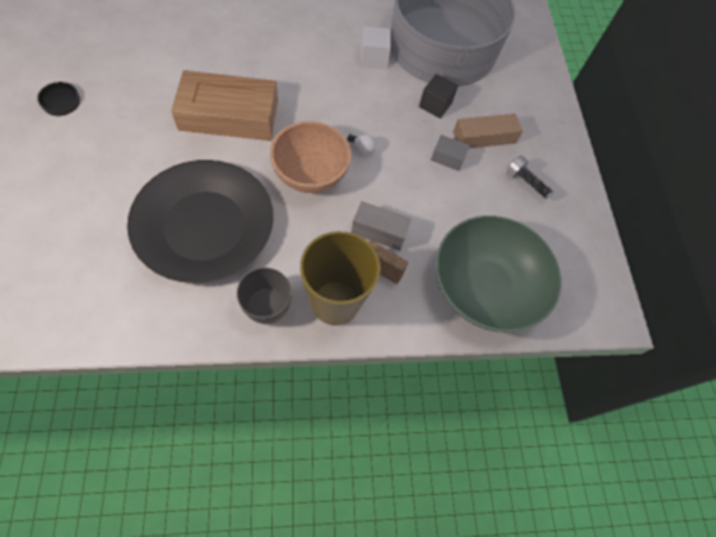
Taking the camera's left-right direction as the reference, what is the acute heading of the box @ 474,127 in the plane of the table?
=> 11°
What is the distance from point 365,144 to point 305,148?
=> 8.1 centimetres
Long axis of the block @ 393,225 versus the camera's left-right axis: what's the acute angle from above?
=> 19°
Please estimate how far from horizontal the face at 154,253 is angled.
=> 28°
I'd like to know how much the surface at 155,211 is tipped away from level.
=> 26°
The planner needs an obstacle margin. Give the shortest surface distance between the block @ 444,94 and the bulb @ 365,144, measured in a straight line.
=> 10.1 centimetres
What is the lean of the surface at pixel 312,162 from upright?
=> 88°
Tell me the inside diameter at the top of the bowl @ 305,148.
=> 9.3 centimetres
